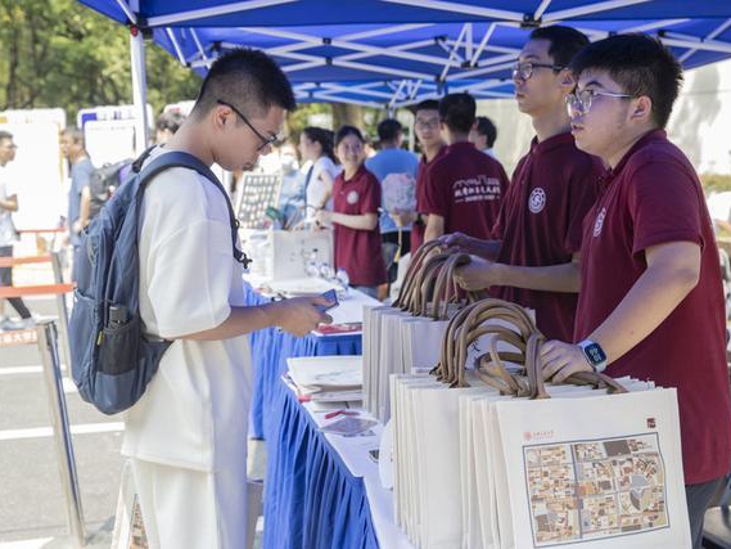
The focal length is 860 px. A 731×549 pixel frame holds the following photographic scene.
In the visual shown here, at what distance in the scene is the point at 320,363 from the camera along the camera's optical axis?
2.96 m

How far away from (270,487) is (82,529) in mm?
1068

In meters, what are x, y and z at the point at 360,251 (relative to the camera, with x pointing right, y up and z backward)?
(-0.04, 0.16, -6.05)

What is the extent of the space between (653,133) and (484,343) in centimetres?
60

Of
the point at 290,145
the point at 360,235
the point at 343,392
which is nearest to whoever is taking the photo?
the point at 343,392

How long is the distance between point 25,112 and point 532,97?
1235 cm

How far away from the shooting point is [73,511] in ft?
12.6

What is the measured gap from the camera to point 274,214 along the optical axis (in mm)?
6301

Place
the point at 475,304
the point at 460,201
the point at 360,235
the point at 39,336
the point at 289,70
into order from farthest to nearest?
the point at 289,70 → the point at 360,235 → the point at 460,201 → the point at 39,336 → the point at 475,304

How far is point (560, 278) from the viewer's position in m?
2.52

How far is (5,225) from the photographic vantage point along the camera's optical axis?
8.35 metres

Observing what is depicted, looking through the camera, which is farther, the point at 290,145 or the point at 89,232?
the point at 290,145

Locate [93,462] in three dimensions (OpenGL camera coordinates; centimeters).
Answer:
(-157, -108, -500)

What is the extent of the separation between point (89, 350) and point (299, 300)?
0.53m

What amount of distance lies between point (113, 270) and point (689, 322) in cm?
126

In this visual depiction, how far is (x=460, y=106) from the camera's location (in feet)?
16.1

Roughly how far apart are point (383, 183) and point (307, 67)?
191 centimetres

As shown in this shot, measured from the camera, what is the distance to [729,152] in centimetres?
1828

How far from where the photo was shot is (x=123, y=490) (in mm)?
2391

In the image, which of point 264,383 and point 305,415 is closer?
point 305,415

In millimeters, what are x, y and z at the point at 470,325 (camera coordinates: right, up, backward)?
(196, -96, -1612)

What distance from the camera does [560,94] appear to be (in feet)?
9.05

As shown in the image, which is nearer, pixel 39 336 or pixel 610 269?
pixel 610 269
